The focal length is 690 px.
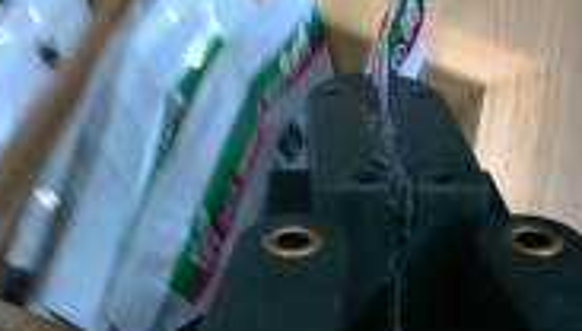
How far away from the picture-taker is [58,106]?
11.3 centimetres

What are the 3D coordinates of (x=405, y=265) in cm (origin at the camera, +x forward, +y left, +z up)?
(8.4, -1.4, -1.2)

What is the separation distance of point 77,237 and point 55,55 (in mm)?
42

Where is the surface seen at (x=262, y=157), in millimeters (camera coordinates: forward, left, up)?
(116, 5, 1)

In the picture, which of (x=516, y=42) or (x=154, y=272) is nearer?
(x=154, y=272)

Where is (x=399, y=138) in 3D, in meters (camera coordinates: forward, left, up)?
(0.094, -0.015, 0.004)

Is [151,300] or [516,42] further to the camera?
[516,42]

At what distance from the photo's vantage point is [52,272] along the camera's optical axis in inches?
3.80

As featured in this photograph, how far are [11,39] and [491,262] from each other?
0.09 m

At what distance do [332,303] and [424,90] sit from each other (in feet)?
0.18

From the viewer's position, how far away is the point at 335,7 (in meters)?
0.13

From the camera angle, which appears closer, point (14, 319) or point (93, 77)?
point (14, 319)

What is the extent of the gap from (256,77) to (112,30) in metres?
0.03

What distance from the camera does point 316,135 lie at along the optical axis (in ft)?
0.32

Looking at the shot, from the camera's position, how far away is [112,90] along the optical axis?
11.1 centimetres

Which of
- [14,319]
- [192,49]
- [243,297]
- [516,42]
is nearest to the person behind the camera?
[243,297]

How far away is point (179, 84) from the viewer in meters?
0.11

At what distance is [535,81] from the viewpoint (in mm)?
129

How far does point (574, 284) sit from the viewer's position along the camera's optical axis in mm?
69

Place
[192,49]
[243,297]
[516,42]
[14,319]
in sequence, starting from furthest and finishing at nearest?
[516,42] → [192,49] → [14,319] → [243,297]

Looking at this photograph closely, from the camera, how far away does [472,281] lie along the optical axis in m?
0.08

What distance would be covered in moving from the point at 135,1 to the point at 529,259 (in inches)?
3.30

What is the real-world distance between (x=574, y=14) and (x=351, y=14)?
0.16 metres
